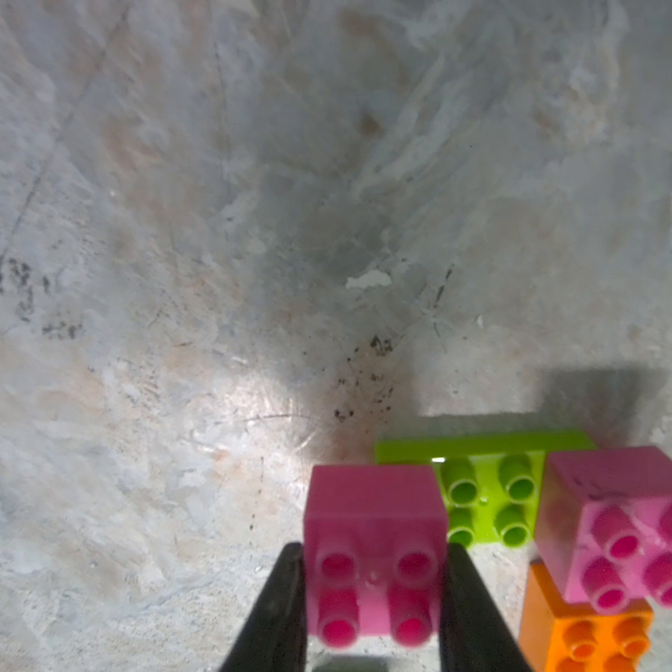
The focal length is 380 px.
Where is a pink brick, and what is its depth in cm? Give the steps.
Position in the image: (376, 521)
Opposite edges: (304, 557), (445, 556)
Apparent span = √((445 - 304)² + (557 - 556)²) = 141 px
Physical span ≈ 3.3 cm
Distance from the camera = focal length × physical span / apparent span = 380 × 3.3 / 141 = 8.9 cm
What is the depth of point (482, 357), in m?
0.11
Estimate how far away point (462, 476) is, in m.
0.11
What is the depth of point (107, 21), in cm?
8.2
